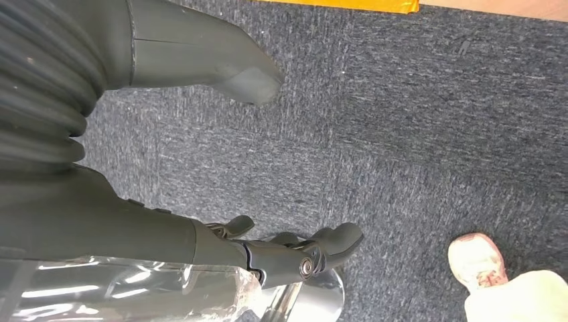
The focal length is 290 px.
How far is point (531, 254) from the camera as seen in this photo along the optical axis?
64.4 cm

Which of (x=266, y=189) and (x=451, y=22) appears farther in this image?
(x=266, y=189)

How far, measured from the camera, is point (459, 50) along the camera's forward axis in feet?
1.877

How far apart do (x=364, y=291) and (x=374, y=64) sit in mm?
599

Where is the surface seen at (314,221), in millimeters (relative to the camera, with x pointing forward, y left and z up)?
(782, -85, -152)

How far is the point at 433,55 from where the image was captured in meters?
0.588

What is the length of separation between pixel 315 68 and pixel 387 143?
240 millimetres

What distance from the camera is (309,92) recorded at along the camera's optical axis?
68.4cm

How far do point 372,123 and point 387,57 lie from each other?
14.5cm

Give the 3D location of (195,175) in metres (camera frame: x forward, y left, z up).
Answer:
(0.853, 0.259, -0.031)

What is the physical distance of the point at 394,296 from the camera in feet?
2.549

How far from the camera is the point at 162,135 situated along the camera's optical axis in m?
0.845

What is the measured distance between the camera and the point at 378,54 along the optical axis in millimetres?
617

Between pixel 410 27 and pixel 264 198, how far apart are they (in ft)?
1.755

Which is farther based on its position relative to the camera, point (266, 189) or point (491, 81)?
point (266, 189)

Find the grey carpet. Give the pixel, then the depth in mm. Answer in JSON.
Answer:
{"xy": [429, 120], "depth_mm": 626}

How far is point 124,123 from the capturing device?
874 mm
